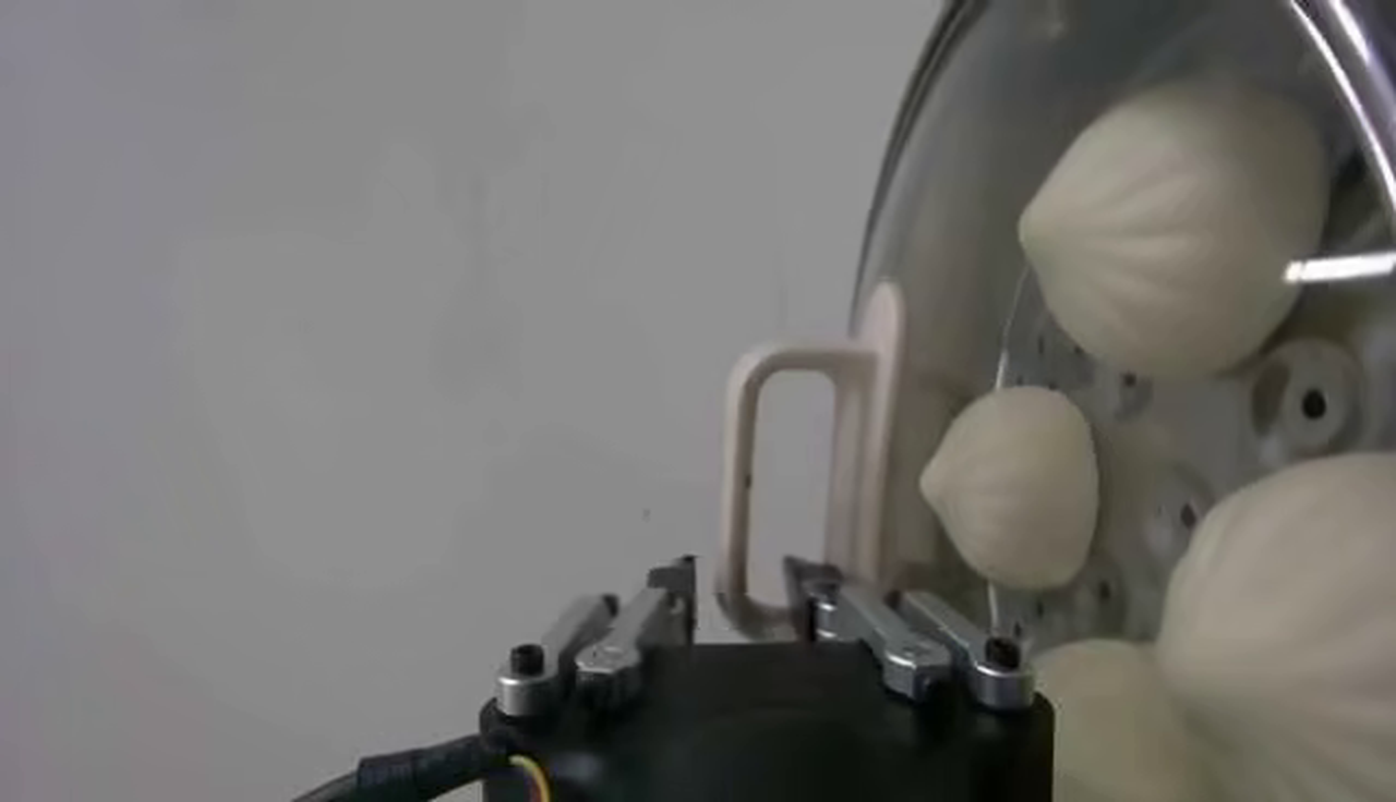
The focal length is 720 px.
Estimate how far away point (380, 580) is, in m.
0.53
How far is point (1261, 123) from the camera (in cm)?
16.7
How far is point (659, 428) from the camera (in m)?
0.52
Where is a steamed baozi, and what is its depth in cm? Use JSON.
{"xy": [1011, 480], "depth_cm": 24.7}
